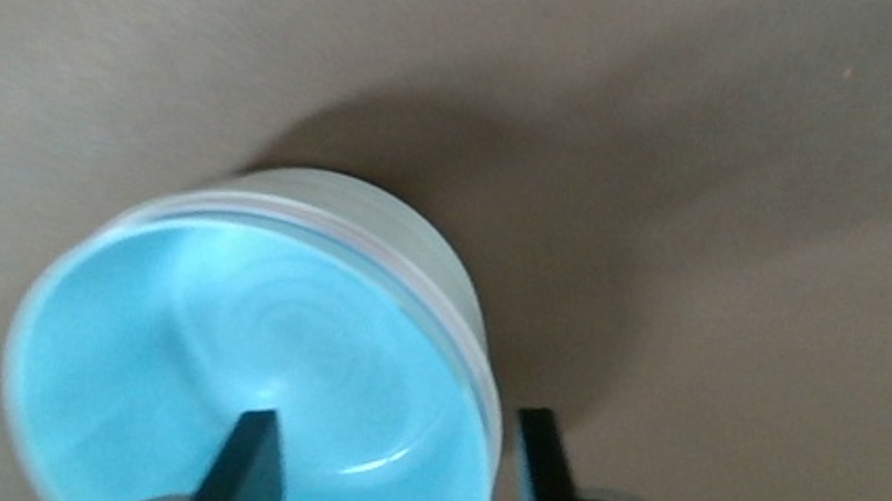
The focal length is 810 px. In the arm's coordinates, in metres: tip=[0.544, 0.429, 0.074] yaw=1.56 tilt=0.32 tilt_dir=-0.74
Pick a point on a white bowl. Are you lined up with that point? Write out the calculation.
White bowl: at (393, 232)
Where the gripper would land: (454, 305)
Error right in the image ~ -0.013 m
Error up in the image ~ 0.024 m
Image right, in the arm's axes = (cos(yaw), sin(yaw)) = (cos(1.56), sin(1.56)) = (0.011, 1.000)
Image up, in the arm's axes = (-sin(yaw), cos(yaw)) = (-1.000, 0.011)
Move = error right * image right + error up * image up = -0.013 * (0.011, 1.000) + 0.024 * (-1.000, 0.011) = (-0.024, -0.013) m
Target = tip + move = (0.544, 0.429) + (-0.024, -0.013) = (0.520, 0.416) m
Distance to move = sqrt((-0.024)**2 + (-0.013)**2) = 0.027 m
Lined up (within 0.02 m)? 0.027 >= 0.02, so no
